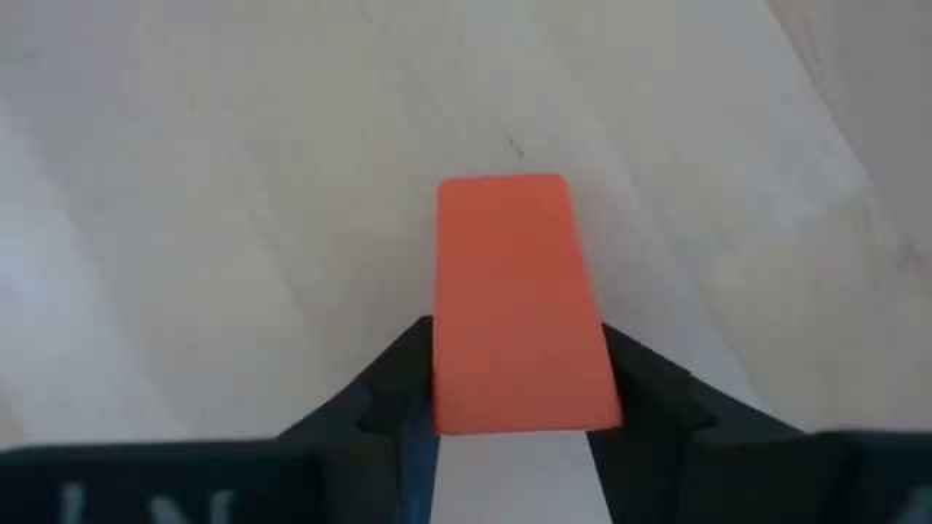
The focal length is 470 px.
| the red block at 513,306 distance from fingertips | 1 in |
